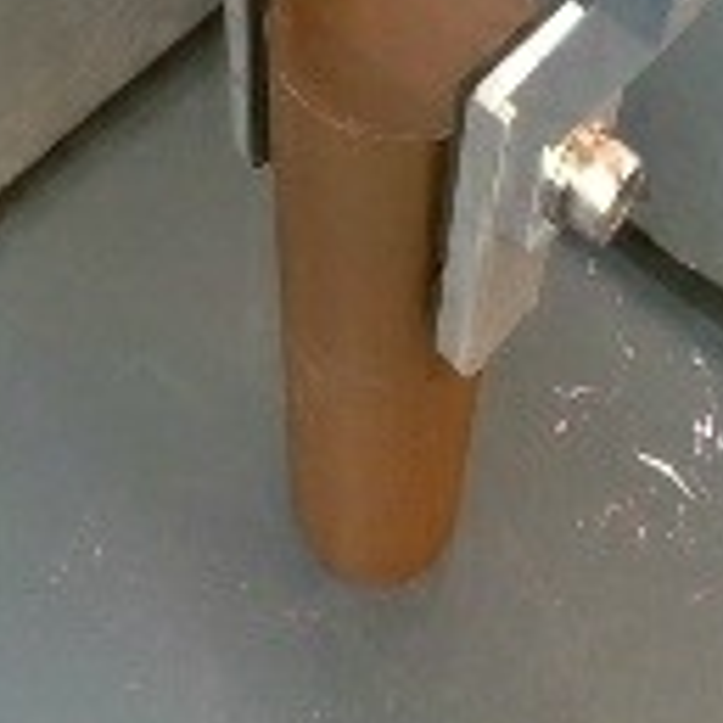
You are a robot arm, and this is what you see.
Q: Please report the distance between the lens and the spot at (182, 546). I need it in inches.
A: 8.0in
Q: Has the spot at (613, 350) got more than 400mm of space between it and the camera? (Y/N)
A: N
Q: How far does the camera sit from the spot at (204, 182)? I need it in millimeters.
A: 263mm
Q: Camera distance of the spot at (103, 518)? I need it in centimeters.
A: 20.7cm
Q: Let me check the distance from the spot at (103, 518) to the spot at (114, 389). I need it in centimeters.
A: 2.9cm
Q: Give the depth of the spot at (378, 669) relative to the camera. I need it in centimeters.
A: 19.0cm
